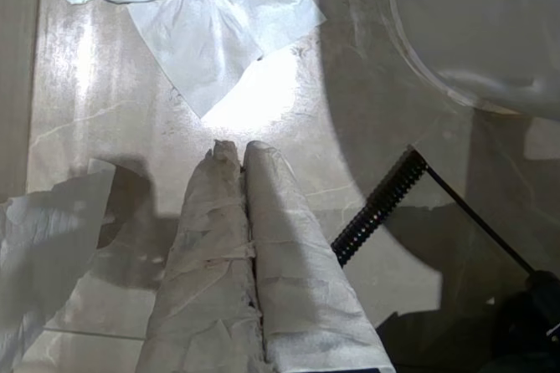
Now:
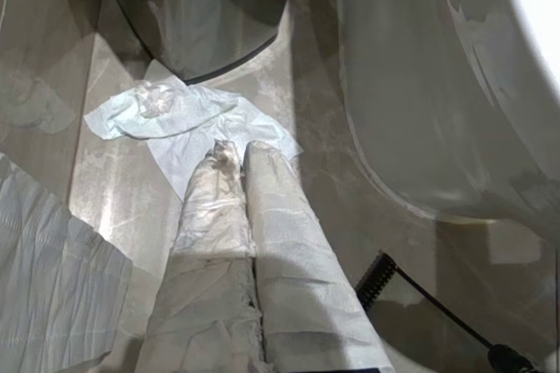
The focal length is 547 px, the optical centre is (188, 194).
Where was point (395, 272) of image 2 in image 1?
[424, 172]
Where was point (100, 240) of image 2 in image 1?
[64, 188]
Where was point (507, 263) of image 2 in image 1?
[551, 158]
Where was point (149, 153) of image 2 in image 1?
[130, 22]
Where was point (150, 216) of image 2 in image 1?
[134, 103]
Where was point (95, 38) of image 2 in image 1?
out of view
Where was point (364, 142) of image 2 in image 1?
[404, 9]
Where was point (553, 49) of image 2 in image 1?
out of view
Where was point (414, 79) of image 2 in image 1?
out of view
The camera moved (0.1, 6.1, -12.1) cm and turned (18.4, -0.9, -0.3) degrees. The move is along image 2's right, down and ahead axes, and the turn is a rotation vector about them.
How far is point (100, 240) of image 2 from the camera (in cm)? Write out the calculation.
Match in image 1: (64, 188)
Lens distortion: small
With the camera's turn undone = (64, 188) rotated by (-18.4, 0.9, 0.3) degrees = (67, 368)
Parallax in y = 368 − 240 = 128 px
Pixels from centre = 368 − 194 = 174 px
Depth = (focal length × move down − pixels from centre × move ahead) ÷ parallax = (547 × 6.1 − 174 × (-12.1)) ÷ 128 = (3336.7 − (-2105.4)) ÷ 128 = 5442.1 ÷ 128 = 42.5 cm
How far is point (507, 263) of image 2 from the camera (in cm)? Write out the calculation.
Match in image 1: (551, 158)
Lens distortion: small
With the camera's turn undone = (551, 158) rotated by (-18.4, 0.9, 0.3) degrees = (575, 339)
Parallax in y = 339 − 263 = 76 px
Pixels from centre = 339 − 194 = 145 px
Depth = (focal length × move down − pixels from centre × move ahead) ÷ parallax = (547 × 6.1 − 145 × (-12.1)) ÷ 76 = (3336.7 − (-1754.5)) ÷ 76 = 5091.2 ÷ 76 = 67.0 cm
